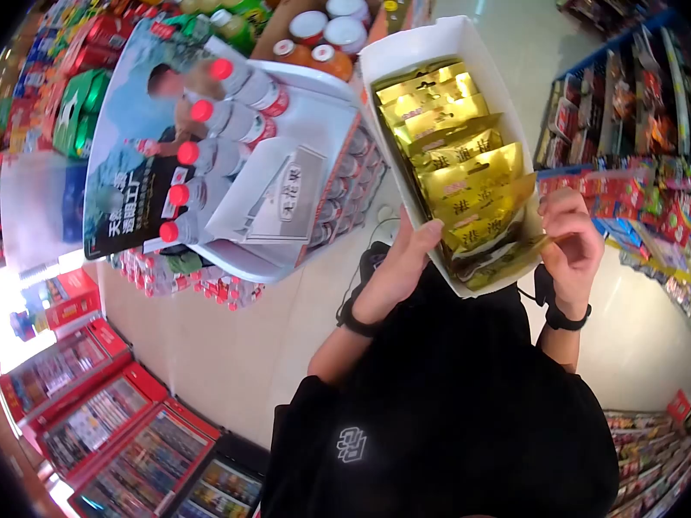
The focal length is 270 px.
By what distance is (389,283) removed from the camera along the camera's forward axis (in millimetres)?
258

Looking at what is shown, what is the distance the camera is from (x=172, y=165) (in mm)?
339

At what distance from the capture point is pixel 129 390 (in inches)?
73.19

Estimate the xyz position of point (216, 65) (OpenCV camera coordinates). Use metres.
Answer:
(-0.184, -0.270, 0.264)

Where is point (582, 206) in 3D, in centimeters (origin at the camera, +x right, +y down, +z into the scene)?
(21.1, -4.5, 16.2)

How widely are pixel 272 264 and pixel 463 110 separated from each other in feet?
1.368

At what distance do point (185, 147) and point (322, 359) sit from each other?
36.4cm

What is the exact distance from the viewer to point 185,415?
6.795ft

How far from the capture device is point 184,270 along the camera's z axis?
607mm

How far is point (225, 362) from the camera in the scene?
1.988 metres

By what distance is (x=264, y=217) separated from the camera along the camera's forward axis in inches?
14.32

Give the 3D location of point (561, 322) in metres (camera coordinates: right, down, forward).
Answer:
(0.280, 0.084, 0.252)

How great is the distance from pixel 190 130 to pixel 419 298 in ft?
1.368

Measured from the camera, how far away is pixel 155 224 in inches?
14.18

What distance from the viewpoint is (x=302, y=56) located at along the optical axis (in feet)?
1.308
